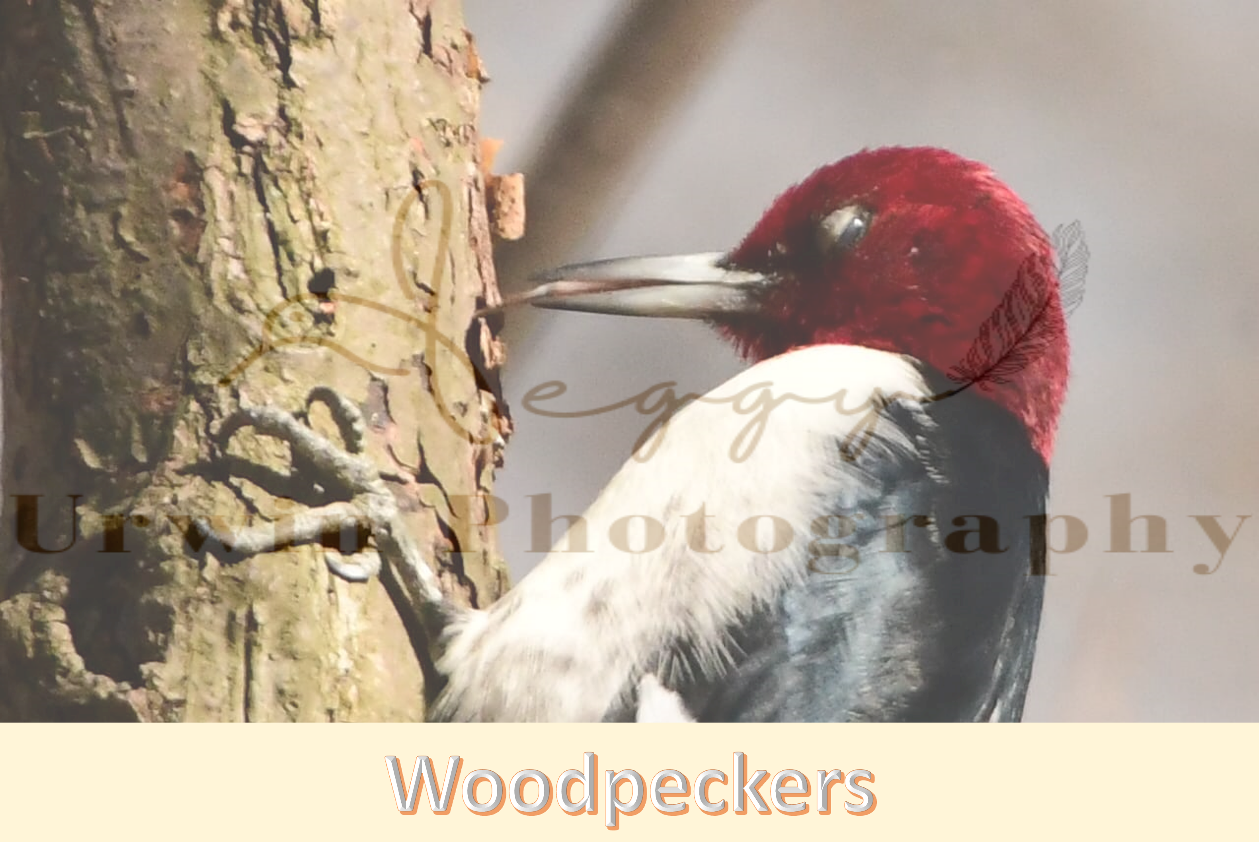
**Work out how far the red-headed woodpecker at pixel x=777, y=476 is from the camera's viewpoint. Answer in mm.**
197 millimetres

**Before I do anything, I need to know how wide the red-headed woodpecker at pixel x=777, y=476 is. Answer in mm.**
57 millimetres

